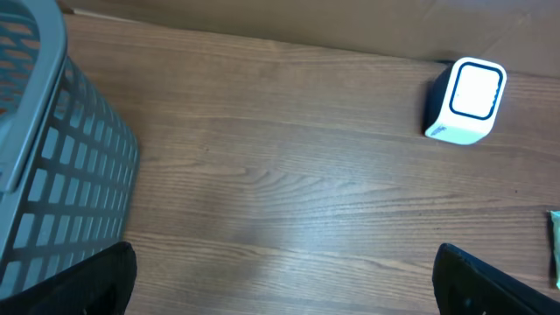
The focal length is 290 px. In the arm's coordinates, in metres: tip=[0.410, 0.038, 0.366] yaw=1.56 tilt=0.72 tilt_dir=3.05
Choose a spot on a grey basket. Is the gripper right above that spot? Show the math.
Grey basket: at (68, 145)
Going straight down, the gripper lands at: (262, 239)
Offset right in the image ≈ -0.194 m
Offset up in the image ≈ 0.089 m
Image right, in the arm's axes = (cos(yaw), sin(yaw)) = (cos(1.56), sin(1.56)) = (0.011, 1.000)
Image up, in the arm's axes = (-sin(yaw), cos(yaw)) = (-1.000, 0.011)
Move = offset right × image right + offset up × image up = -0.194 × (0.011, 1.000) + 0.089 × (-1.000, 0.011) = (-0.091, -0.193) m
Target = tip + move = (0.410, 0.038) + (-0.091, -0.193) = (0.319, -0.155) m
Length of the move = √((-0.091)² + (-0.193)²) = 0.213 m
Lined up (within 0.02 m)? 0.213 ≥ 0.02, so no
